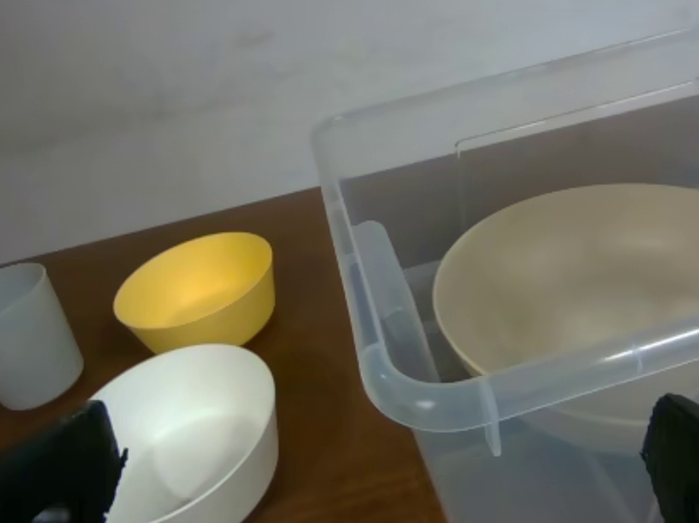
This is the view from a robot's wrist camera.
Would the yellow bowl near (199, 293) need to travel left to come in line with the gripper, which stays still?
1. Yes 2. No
2. No
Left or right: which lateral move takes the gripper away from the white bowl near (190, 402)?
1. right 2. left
1. right
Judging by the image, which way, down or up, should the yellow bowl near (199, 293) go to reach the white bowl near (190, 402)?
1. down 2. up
1. down
